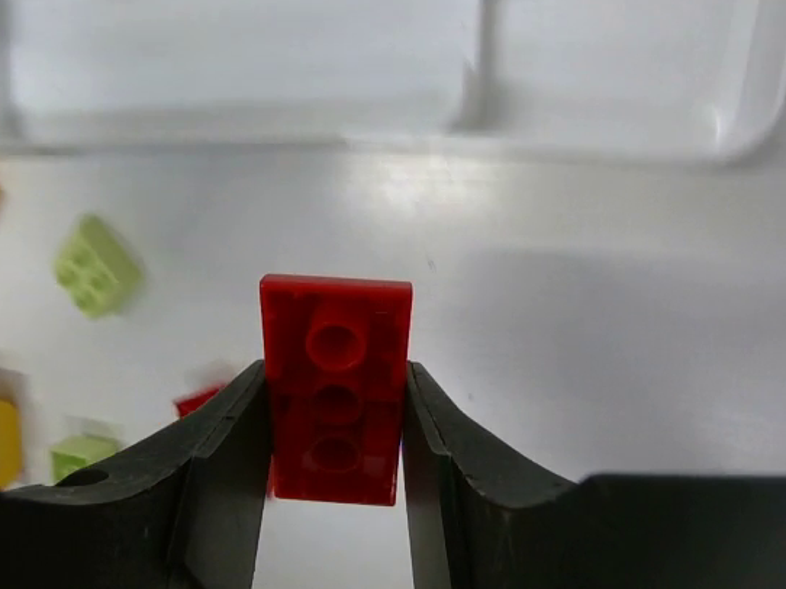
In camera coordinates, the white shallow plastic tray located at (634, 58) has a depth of 20.6 cm.
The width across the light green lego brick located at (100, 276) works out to 3.6 cm.
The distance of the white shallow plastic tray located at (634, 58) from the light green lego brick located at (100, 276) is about 25.9 cm.
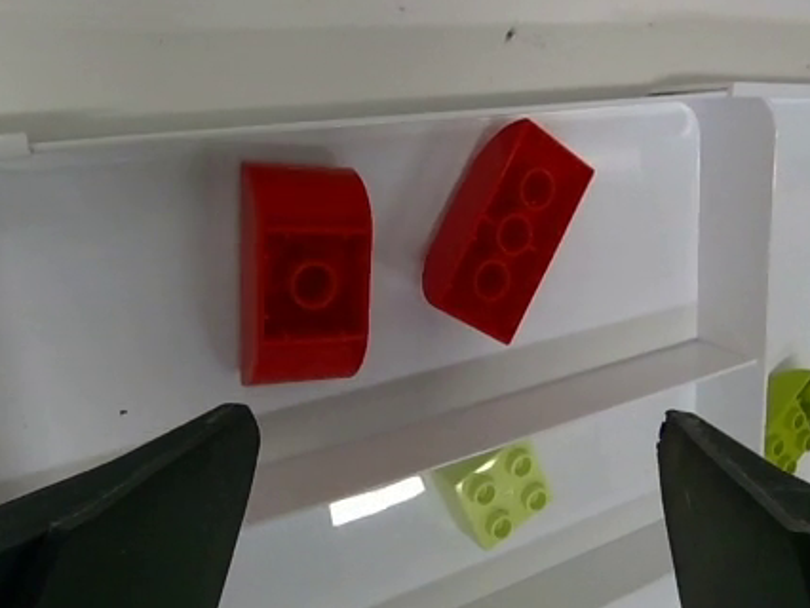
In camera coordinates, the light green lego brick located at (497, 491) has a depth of 25.4 cm.
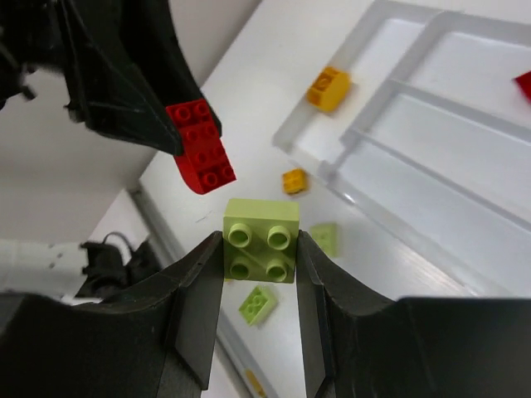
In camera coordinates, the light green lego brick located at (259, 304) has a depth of 44.0 cm.
